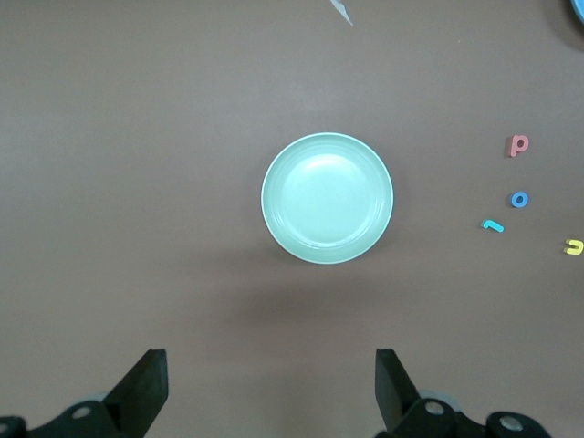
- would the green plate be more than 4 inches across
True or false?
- true
